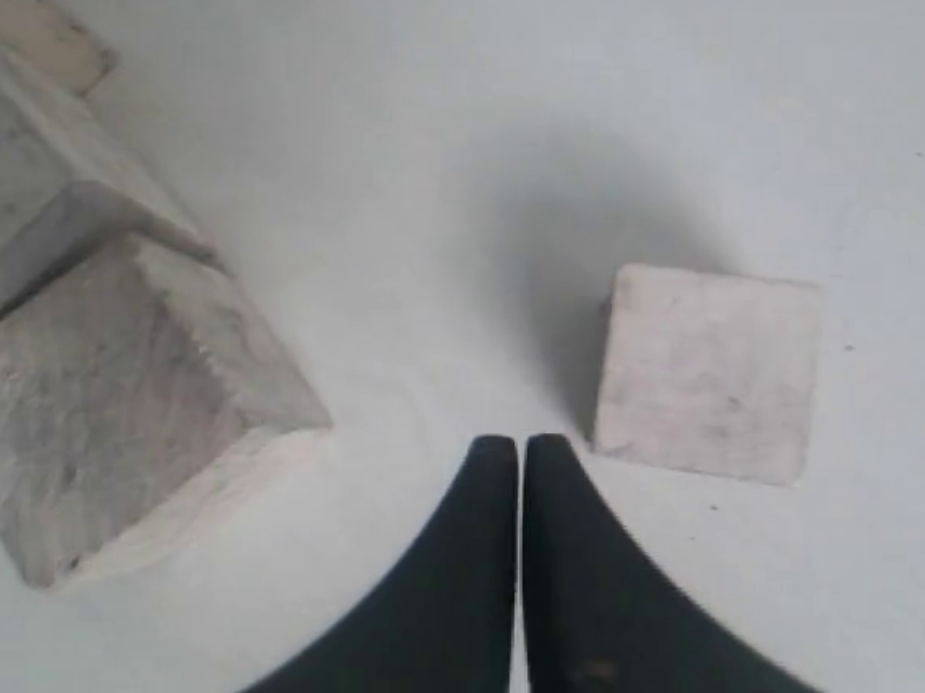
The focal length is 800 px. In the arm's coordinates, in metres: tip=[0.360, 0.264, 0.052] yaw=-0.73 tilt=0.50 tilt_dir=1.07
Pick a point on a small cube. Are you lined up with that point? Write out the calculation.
Small cube: pixel (708, 375)
Where the gripper would land: (544, 445)
Offset right in the picture ≈ 0.033 m
Offset up in the picture ≈ 0.017 m
Picture right, in the arm's axes = (cos(yaw), sin(yaw)) = (cos(-0.73), sin(-0.73)) = (0.745, -0.667)
Picture up, in the arm's axes = (-sin(yaw), cos(yaw)) = (0.667, 0.745)
Move = offset right × picture right + offset up × picture up = 0.033 × (0.745, -0.667) + 0.017 × (0.667, 0.745) = (0.036, -0.009) m
Goal = tip + move = (0.360, 0.264) + (0.036, -0.009) = (0.396, 0.255) m
Length of the move = √(0.036² + (-0.009)²) = 0.037 m
Lined up (within 0.02 m)? 0.037 ≥ 0.02, so no
